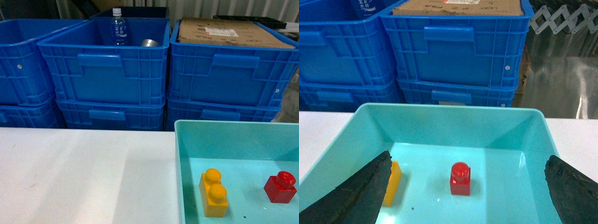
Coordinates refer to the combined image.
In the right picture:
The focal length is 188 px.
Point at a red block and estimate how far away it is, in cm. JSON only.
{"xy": [460, 178], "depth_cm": 27.6}
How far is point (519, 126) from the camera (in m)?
0.326
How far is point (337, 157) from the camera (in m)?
0.280
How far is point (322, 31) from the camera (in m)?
0.395
